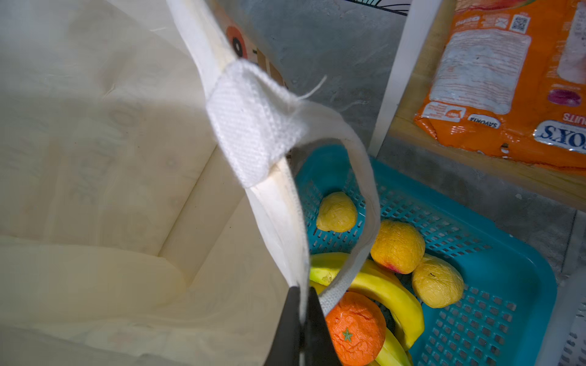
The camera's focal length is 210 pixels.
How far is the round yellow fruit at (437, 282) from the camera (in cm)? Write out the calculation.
Actual size ≈ 5.3 cm
Edge pixels: (424, 302), (450, 265)
Apparent size = √((450 − 424)² + (302 − 265)²) = 45 px
Distance from the camera = focal length × actual size ÷ apparent size = 210 × 5.3 ÷ 45 = 24.7 cm
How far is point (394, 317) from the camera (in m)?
0.253
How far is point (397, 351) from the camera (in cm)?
23.4
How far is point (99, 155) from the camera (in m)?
0.255
